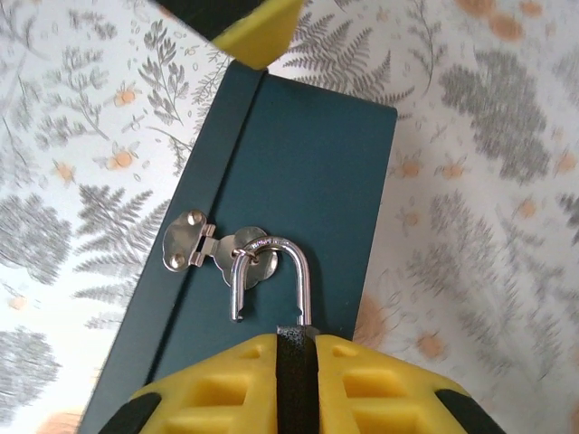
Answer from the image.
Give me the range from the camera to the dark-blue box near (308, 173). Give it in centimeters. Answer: 13.5
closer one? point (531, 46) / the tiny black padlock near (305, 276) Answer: tiny black padlock near (305, 276)
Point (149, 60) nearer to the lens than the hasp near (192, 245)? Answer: No.
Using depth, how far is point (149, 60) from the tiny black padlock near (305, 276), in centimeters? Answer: 27.6
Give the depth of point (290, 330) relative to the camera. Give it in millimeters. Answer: 86
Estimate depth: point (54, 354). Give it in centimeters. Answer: 22.8
